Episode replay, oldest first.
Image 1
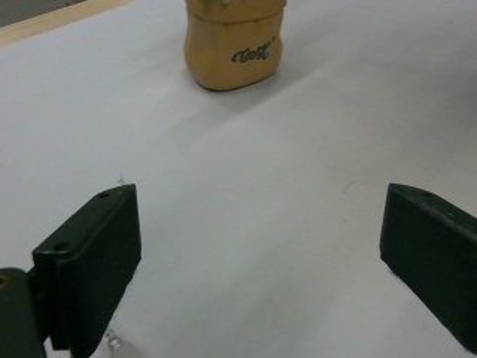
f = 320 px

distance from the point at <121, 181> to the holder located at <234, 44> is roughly 12.8 cm
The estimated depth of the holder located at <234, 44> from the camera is 23.8 cm.
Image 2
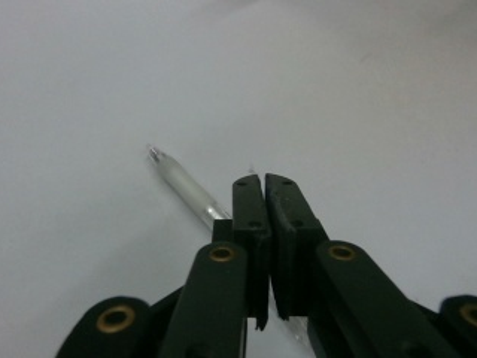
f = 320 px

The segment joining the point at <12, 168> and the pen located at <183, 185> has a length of 9.9 cm.
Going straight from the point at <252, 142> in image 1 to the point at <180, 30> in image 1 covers 18.5 cm.
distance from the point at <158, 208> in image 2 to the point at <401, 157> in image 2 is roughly 13.9 cm
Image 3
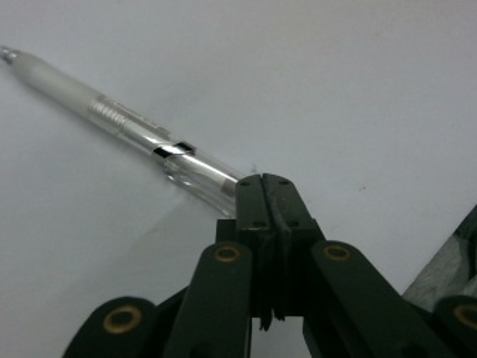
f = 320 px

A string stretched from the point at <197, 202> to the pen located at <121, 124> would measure 4.2 cm.
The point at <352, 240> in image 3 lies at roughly 11.7 cm from the camera.
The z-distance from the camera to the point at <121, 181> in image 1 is 21.3 cm.
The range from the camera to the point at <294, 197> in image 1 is 20.5 cm.
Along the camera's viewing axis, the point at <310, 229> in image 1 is 19.1 cm out.
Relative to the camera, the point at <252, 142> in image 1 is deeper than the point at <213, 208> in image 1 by 3.6 cm.
